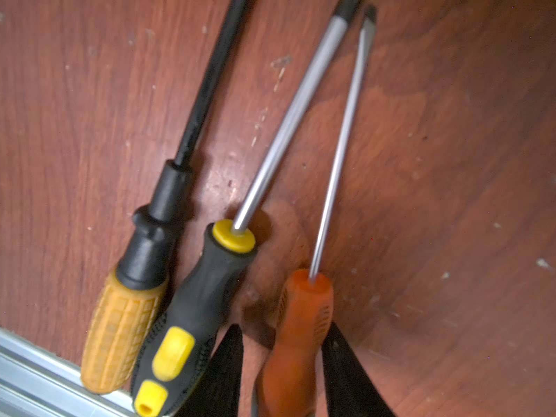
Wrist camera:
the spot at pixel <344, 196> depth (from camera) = 7.5 centimetres
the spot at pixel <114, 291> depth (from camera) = 8.1 centimetres
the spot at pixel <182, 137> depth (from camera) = 7.3 centimetres
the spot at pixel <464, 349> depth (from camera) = 8.7 centimetres
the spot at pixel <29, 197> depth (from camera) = 9.6 centimetres
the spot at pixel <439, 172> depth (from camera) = 6.8 centimetres
